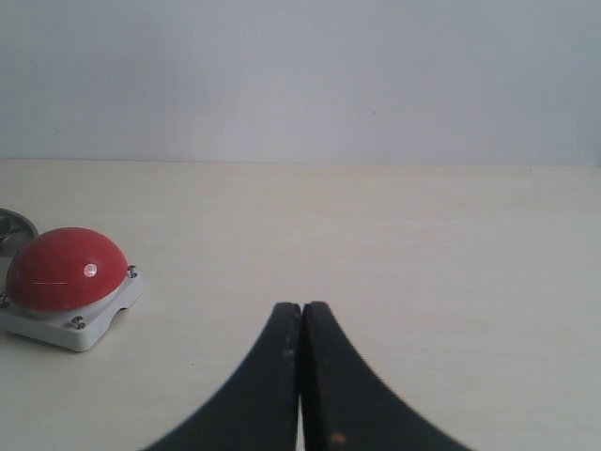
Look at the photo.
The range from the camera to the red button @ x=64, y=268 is 34 cm.
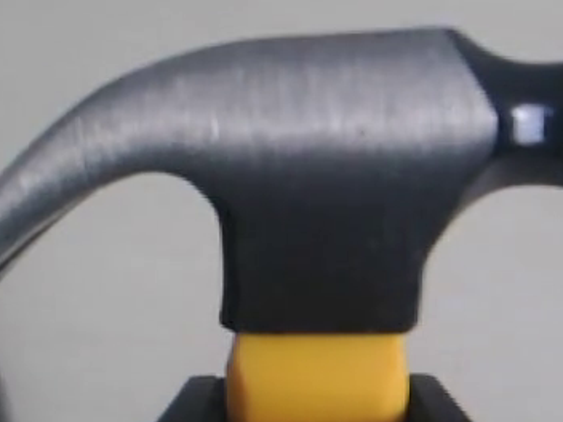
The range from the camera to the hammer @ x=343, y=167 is 10 cm.
